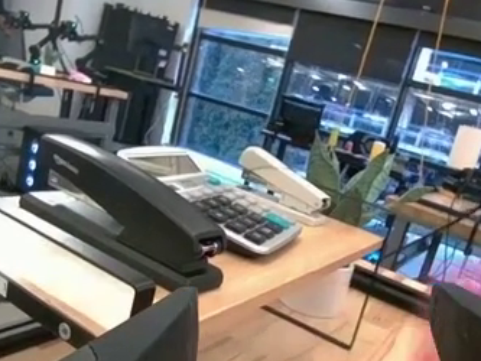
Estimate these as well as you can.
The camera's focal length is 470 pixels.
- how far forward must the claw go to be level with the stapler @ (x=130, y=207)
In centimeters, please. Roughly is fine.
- The stapler @ (x=130, y=207): 18 centimeters.
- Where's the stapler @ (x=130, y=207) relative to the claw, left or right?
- Left.
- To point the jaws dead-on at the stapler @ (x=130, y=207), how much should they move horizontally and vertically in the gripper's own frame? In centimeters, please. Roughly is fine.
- Move the gripper 10 centimeters left and 3 centimeters down.
